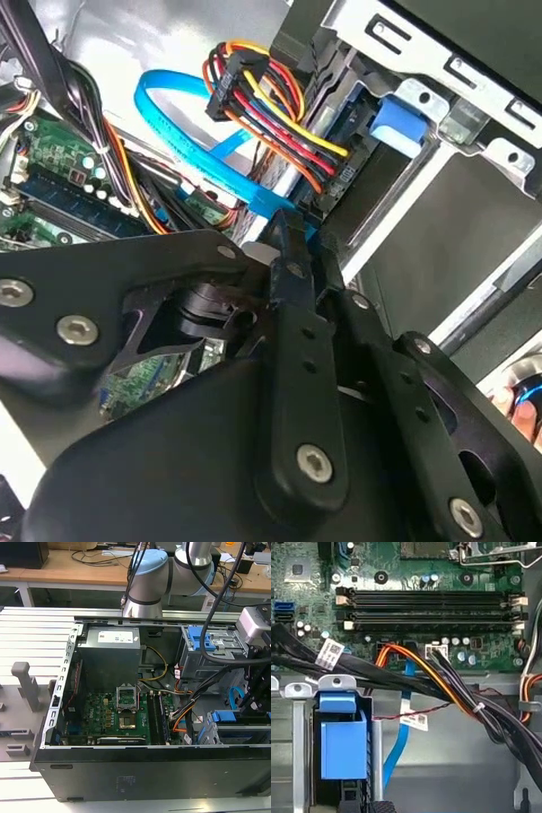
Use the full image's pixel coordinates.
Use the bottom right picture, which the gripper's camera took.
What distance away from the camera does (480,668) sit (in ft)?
1.100

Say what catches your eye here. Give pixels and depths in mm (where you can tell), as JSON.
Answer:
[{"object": "disk", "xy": [343, 739], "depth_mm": 167}, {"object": "black cables", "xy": [491, 719]}]

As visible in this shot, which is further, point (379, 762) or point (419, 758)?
point (419, 758)

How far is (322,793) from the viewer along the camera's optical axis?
0.168 metres

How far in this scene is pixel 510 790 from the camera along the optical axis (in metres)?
0.352

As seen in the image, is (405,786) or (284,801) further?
(405,786)

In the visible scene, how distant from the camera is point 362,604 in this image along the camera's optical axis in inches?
11.91

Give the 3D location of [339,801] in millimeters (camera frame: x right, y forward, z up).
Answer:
(-31, 168, -58)

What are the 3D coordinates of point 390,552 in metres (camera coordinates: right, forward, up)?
(-0.014, 0.321, 0.108)

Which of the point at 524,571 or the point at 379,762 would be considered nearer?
the point at 379,762

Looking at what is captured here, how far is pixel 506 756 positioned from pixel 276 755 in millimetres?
207

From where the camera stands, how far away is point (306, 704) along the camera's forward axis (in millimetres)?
170

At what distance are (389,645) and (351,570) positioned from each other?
8.0 centimetres

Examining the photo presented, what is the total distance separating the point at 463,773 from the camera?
34.4 centimetres

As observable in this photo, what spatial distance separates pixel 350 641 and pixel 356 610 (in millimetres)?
27

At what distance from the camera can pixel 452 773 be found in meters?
0.342

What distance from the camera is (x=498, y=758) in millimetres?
352

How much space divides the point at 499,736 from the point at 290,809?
0.183m
